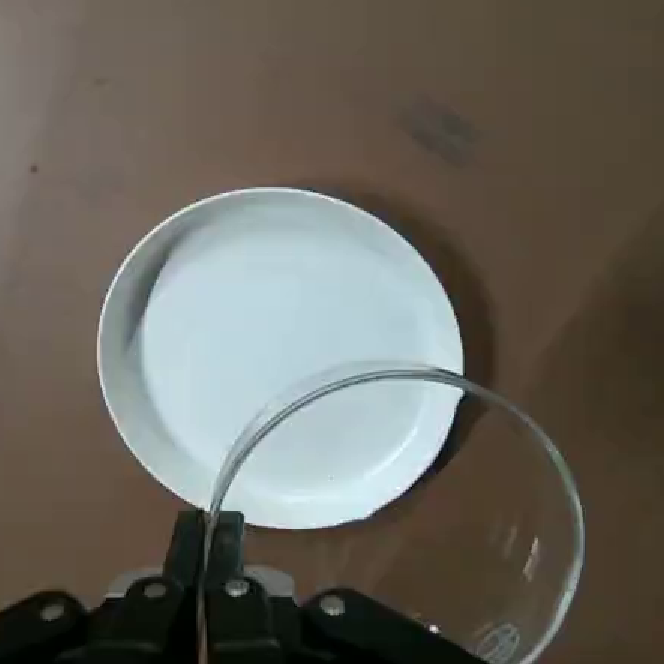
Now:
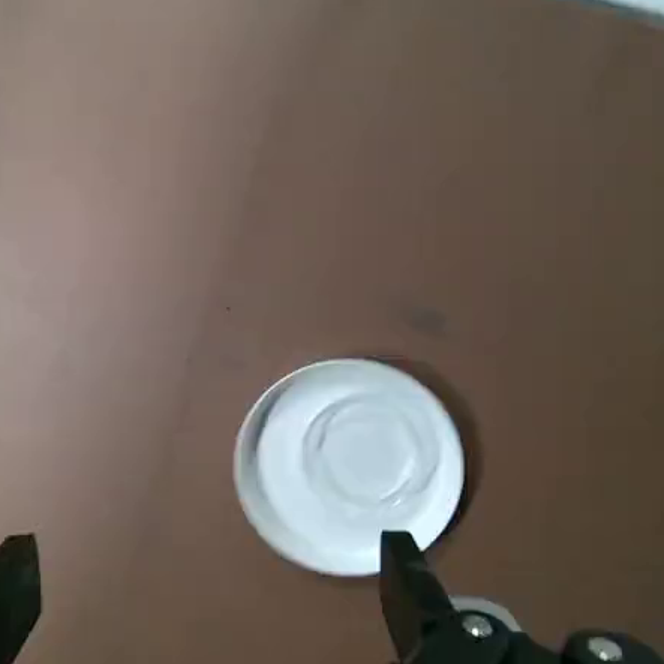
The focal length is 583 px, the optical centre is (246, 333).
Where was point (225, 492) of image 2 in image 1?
[90, 388]
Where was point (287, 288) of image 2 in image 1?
[189, 54]
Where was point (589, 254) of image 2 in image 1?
out of view
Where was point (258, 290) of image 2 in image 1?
[141, 55]
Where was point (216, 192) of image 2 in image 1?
out of view
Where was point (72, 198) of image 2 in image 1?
out of view
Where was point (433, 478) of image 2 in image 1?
[405, 395]
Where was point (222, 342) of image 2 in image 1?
[81, 148]
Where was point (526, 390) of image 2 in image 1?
[581, 265]
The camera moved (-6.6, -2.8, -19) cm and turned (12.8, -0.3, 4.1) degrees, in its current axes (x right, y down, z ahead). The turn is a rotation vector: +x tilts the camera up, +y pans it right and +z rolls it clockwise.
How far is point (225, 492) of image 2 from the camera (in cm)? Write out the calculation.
Same point in image 1: (90, 388)
Lens distortion: small
Without the rotation = (90, 388) rotated by (-12.8, 0.3, -4.1) degrees = (95, 536)
Disparity in x = 95 - 225 = -130 px
Pixels from centre = 95 - 246 = -151 px
Depth = (focal length * move right - pixels from centre * move ahead) / disparity = (583 * (-6.6) - (-151) * (-19)) / (-130) = (-3847.8 - 2869) / (-130) = -6716.8 / (-130) = 51.7 cm
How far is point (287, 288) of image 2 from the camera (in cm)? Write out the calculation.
Same point in image 1: (189, 54)
Lens distortion: small
Without the rotation = (189, 54) rotated by (-12.8, 0.3, -4.1) degrees = (182, 205)
Disparity in x = 182 - 287 = -105 px
Pixels from centre = 182 - 246 = -64 px
Depth = (focal length * move right - pixels from centre * move ahead) / disparity = (583 * (-6.6) - (-64) * (-19)) / (-105) = (-3847.8 - 1216) / (-105) = -5063.8 / (-105) = 48.2 cm
